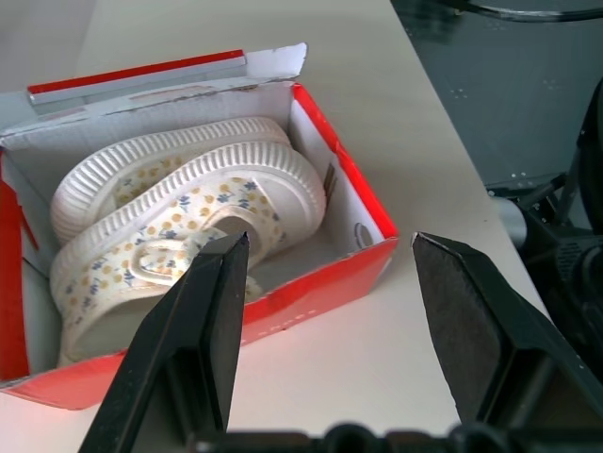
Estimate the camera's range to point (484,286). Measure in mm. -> Its depth is about 69 millimeters.
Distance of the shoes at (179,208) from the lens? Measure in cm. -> Its depth is about 17.9 centimeters.
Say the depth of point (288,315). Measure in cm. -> Around 18.4 centimeters.
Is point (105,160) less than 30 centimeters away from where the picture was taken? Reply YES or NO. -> YES
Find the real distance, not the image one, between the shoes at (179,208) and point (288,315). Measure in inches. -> It comes to 3.0 inches.
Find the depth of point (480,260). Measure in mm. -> Looks like 76 millimeters.
